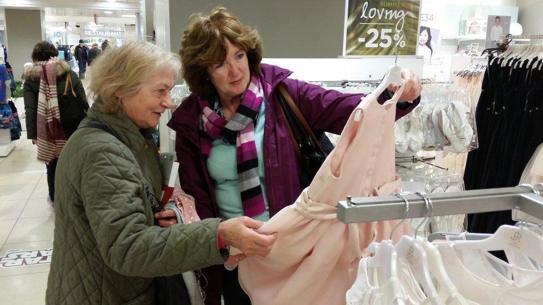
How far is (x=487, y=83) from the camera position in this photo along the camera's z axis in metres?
2.59

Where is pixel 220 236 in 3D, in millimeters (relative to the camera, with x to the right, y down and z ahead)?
(-141, 232, 1201)

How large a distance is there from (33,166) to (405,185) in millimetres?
5865

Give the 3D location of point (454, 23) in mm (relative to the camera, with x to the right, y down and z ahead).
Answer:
(2831, -2002, 6762)

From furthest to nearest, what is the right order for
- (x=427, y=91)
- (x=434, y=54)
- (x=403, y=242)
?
(x=434, y=54), (x=427, y=91), (x=403, y=242)

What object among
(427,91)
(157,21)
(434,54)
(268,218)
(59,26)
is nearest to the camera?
(268,218)

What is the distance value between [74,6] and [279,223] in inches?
563

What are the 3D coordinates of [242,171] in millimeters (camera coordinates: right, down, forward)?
(-104, 69, 1555)

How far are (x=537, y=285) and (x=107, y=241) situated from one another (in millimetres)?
976

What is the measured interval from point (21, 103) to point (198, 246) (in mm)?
10898

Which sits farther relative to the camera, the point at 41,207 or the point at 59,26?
the point at 59,26

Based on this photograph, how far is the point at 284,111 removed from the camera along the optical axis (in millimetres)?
1594

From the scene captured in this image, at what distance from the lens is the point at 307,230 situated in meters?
1.20

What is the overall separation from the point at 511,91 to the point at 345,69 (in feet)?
2.99

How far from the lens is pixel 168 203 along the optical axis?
149 centimetres

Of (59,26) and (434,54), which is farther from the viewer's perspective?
(59,26)

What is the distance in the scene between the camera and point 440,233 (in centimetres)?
108

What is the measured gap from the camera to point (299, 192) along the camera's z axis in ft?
5.23

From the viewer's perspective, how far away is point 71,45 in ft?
90.5

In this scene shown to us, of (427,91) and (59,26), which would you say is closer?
(427,91)

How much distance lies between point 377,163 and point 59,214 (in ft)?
3.09

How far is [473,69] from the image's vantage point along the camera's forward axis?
11.2 feet

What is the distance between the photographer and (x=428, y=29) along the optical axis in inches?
255
